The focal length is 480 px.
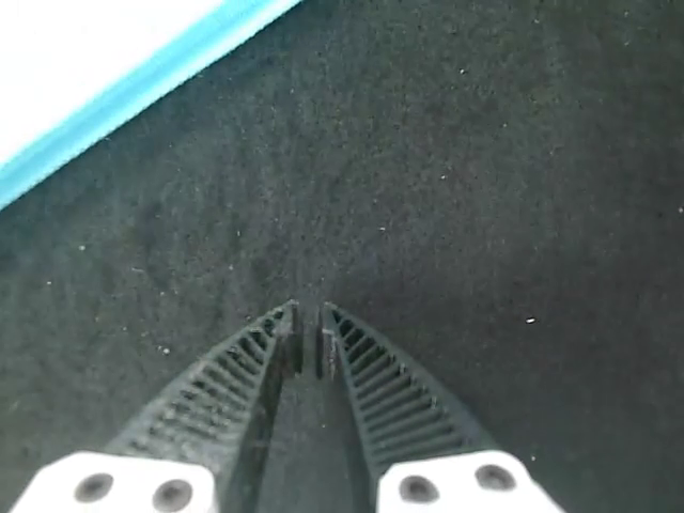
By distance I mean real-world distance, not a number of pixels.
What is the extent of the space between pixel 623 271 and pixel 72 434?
0.17 m

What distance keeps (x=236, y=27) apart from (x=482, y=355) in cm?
12.2

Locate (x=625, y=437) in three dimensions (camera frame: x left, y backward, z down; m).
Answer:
(-0.077, -0.128, 0.049)

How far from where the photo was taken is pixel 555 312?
0.13 metres

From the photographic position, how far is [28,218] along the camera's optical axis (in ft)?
0.52

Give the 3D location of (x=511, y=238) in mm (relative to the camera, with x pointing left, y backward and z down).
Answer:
(-49, -135, -4)

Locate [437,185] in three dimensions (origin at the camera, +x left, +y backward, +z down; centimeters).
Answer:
(-2.9, -13.9, -1.9)

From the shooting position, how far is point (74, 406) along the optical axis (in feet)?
0.47

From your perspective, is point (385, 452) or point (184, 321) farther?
point (184, 321)

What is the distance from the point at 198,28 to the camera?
0.486 feet

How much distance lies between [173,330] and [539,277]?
106 millimetres

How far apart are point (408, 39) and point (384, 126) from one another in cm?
3.2

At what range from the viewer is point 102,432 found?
5.60 inches

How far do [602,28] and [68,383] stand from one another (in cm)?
19.0

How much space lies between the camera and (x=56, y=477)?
0.07 m

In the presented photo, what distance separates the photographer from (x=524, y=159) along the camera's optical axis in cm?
13.6

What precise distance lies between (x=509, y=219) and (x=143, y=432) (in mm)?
105

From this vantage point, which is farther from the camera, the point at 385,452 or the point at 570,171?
the point at 570,171

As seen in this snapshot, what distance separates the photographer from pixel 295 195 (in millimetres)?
143

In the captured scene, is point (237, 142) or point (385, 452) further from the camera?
point (237, 142)

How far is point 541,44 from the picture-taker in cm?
14.5
